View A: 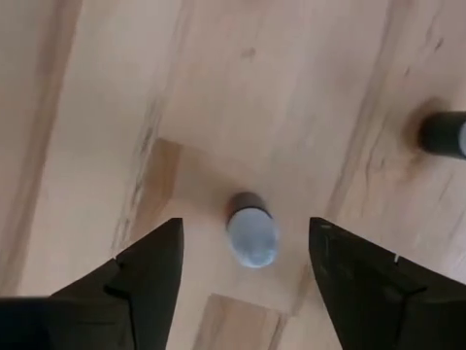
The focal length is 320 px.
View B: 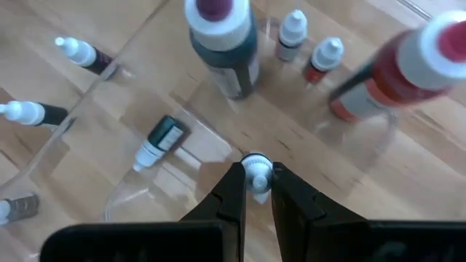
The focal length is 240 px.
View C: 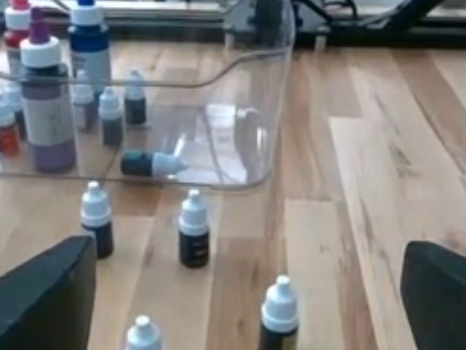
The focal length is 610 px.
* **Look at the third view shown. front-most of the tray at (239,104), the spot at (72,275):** spot at (72,275)
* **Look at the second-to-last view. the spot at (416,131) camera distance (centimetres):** 18.5
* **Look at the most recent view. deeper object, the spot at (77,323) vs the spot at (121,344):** spot at (121,344)
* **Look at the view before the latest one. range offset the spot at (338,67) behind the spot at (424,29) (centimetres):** 9.9
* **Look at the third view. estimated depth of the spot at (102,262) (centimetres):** 36.8
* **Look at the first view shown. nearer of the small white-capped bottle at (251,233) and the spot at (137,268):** spot at (137,268)
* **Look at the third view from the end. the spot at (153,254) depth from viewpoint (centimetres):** 7.6
